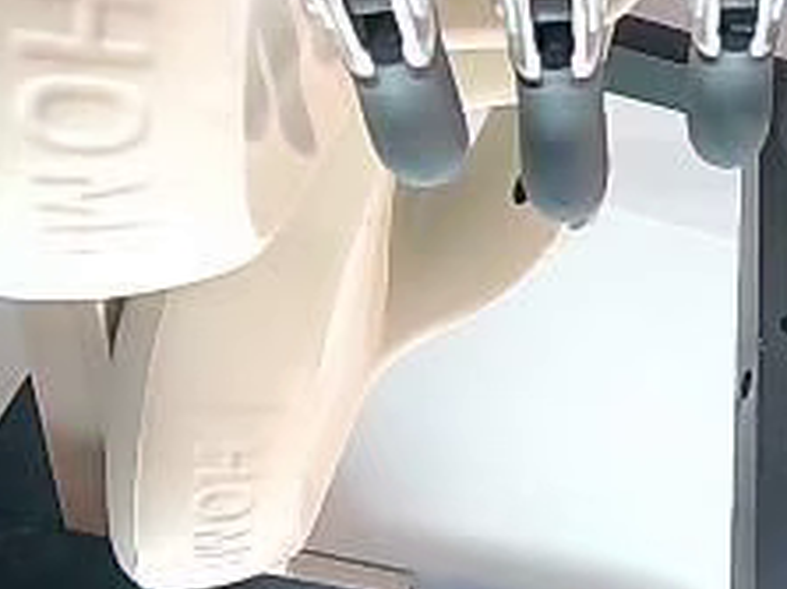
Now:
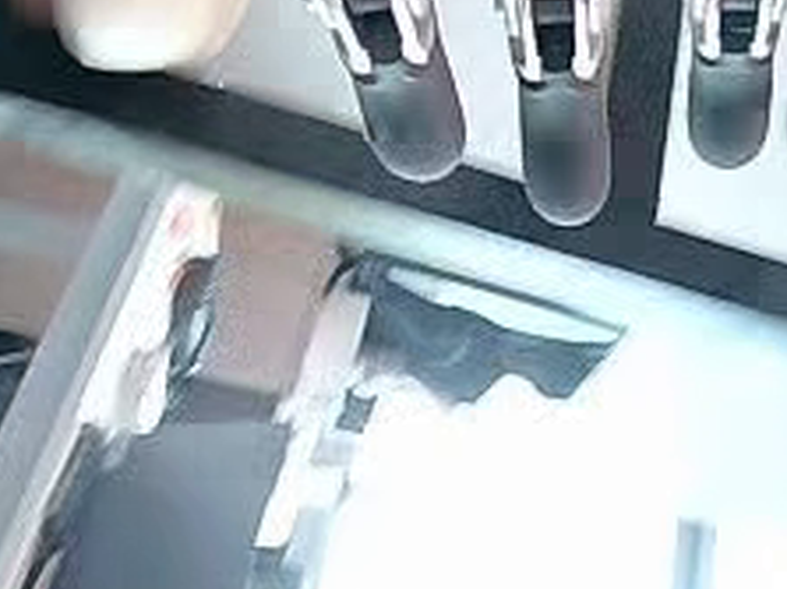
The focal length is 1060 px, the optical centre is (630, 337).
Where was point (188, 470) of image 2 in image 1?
out of view
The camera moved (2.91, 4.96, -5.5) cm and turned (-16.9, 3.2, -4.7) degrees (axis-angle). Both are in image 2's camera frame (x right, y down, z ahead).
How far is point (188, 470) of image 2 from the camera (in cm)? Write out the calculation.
Match in image 1: out of view, so can't triangulate
Estimated depth ≈ 105.1 cm
